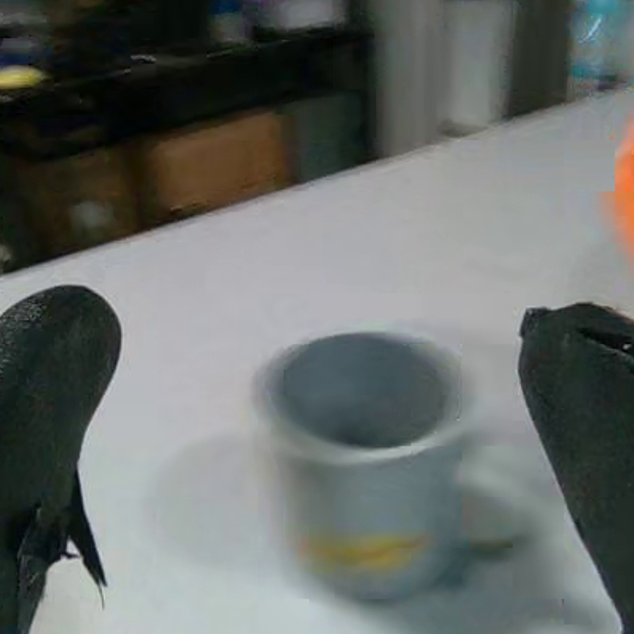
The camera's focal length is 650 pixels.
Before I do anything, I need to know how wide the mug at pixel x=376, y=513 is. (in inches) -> 2.7 in.
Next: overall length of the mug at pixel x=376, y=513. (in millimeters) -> 106 mm.
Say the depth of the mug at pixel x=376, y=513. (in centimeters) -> 22.8 cm.
